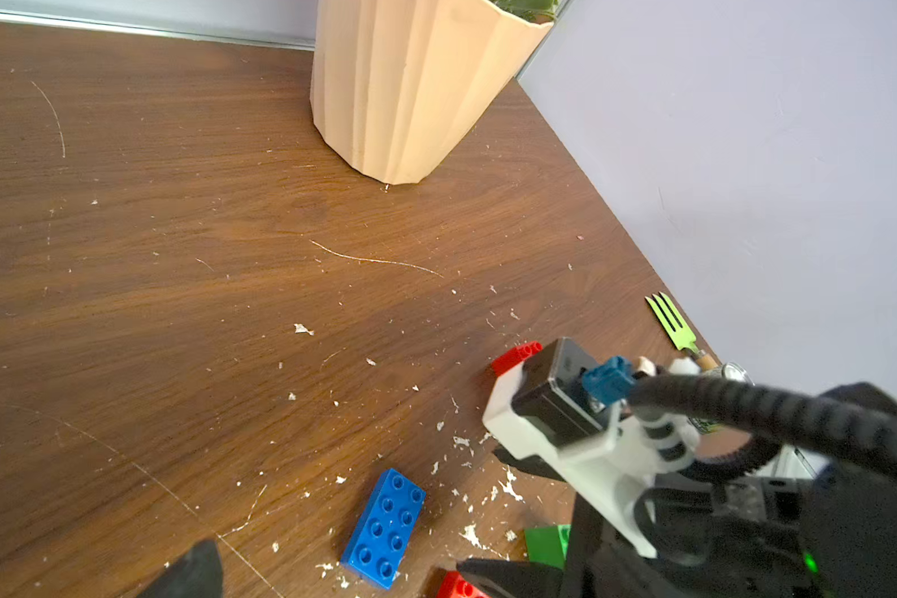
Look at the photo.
How far must I translate sideways so my jaws align with the green brick at (548, 541), in centimeters? Return JSON. Positive means left.
=> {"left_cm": -11.6}
Figure out the distance from the fingertips to the beige flower pot at (420, 51). In centimeters, please. Return JSON.
=> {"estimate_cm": 31.5}
remaining fingertip advance to the green brick at (548, 541), in centimeters? Return JSON.
=> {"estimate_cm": 13.8}
